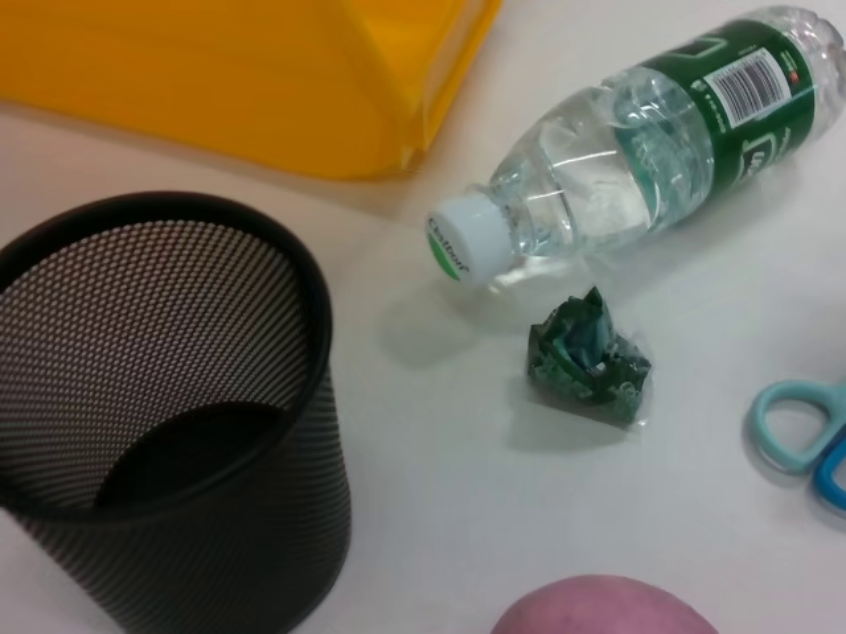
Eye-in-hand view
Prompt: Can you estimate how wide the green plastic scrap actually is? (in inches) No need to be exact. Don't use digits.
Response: One inch.

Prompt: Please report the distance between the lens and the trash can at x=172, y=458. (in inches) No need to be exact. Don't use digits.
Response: Ten inches.

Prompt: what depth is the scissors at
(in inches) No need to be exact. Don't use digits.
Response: Ten inches.

